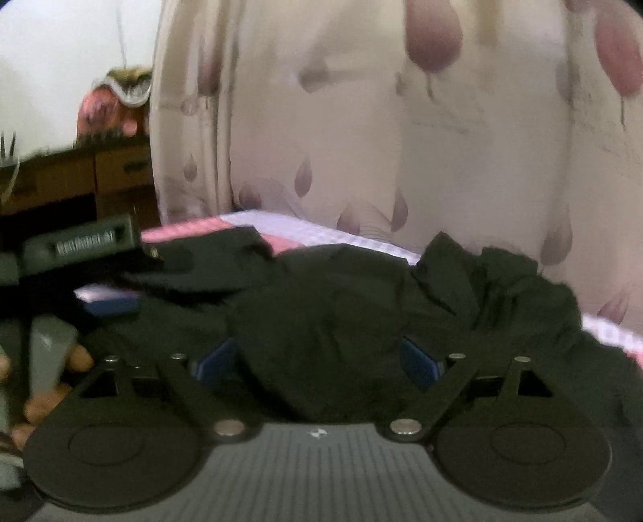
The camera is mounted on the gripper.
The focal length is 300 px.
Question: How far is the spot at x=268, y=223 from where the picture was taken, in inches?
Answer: I'd estimate 25.0 in.

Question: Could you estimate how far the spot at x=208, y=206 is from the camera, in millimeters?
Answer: Looks like 754 mm.

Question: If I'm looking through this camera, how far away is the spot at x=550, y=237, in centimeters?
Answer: Its depth is about 30.7 cm.

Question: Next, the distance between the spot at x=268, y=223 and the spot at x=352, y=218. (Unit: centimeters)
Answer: Just about 18.6 cm.

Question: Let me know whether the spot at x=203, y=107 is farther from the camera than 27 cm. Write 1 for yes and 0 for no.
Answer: 1

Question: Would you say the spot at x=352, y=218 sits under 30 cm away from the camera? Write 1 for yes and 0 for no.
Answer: 0

